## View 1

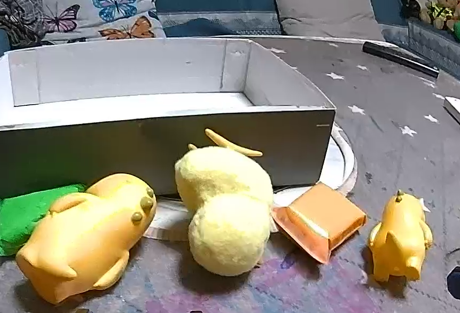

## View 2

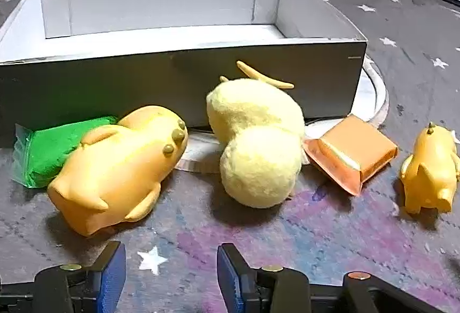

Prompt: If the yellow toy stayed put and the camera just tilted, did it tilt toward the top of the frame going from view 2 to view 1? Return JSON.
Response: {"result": "yes"}

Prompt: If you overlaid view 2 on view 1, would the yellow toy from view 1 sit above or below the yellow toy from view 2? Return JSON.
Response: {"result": "below"}

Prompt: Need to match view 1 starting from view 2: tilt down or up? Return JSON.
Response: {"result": "up"}

